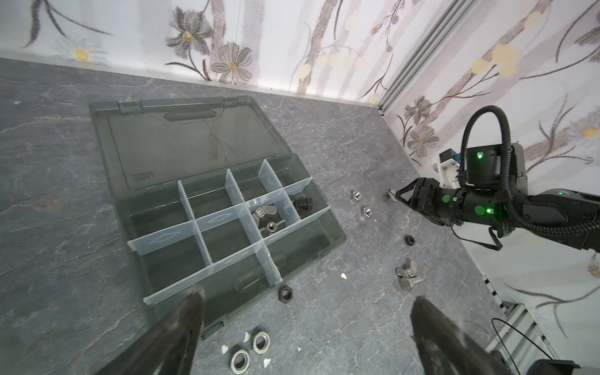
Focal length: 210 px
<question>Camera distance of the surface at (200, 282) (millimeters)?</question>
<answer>The camera is 299 mm from the surface at (200, 282).</answer>
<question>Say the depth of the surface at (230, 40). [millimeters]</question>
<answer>Maybe 491 mm.</answer>
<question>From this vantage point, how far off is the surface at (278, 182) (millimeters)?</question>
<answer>It's roughly 372 mm from the lens.</answer>
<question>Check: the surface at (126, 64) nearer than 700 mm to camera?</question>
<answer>Yes.</answer>
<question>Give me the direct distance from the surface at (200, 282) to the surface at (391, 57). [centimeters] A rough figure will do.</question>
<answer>Straight line: 81 cm.</answer>
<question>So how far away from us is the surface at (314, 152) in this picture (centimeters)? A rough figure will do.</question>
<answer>54 cm from the camera.</answer>
